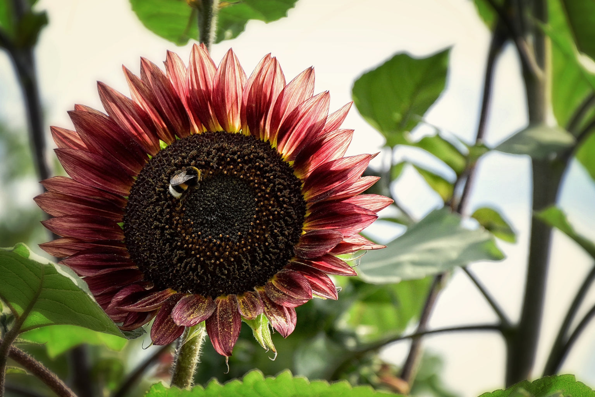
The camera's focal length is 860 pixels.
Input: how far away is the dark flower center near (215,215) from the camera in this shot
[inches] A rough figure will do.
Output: Roughly 13 inches.
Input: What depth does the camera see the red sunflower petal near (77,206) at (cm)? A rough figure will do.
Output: Roughly 35 centimeters.
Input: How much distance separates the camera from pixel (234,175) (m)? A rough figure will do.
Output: Roughly 0.35 meters.
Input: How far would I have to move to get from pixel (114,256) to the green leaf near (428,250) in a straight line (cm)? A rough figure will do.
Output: Roughly 14 centimeters.
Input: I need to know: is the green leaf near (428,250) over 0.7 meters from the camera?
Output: No.
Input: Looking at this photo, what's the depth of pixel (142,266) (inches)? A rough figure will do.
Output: Roughly 13 inches.
